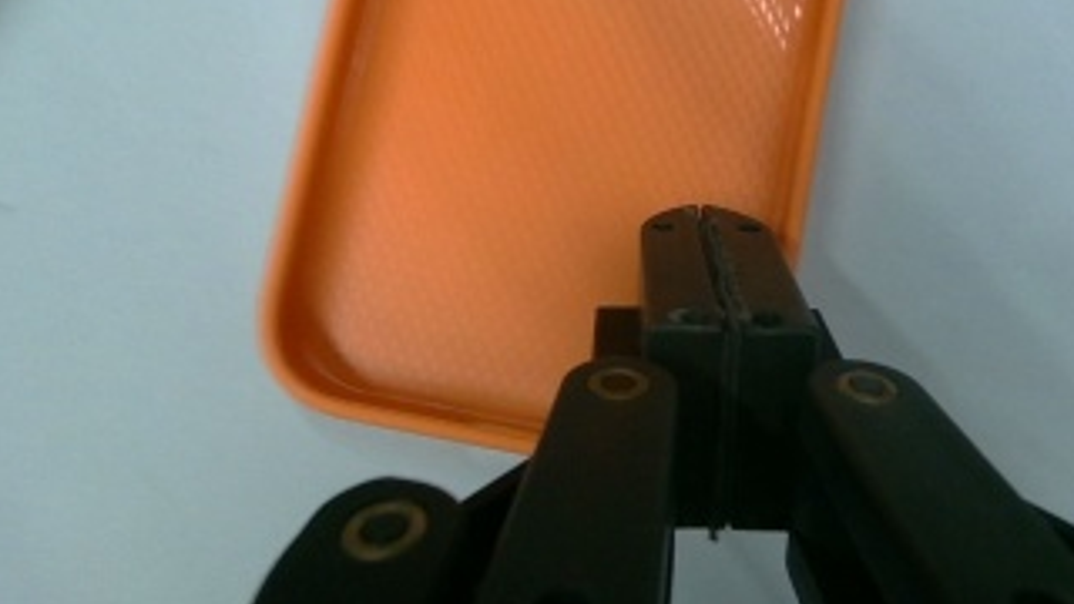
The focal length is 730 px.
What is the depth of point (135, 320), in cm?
11.0
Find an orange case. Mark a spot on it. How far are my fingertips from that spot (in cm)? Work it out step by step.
Where the fingertips would meet: pixel (684, 267), depth ≈ 11.2 cm
Orange case: pixel (575, 65), depth ≈ 11.4 cm
Ahead = object depth − fingertip depth = 11.4 − 11.2 = 0.2 cm
Right of the fingertips ≈ -1.7 cm
Down from the fingertips ≈ -3.1 cm
Distance = √(ahead² + right² + down²) = √(0.2² + (-1.7)² + (-3.1)²) = 3.5 cm
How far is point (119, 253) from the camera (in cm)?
11.1
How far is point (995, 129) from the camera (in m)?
0.12
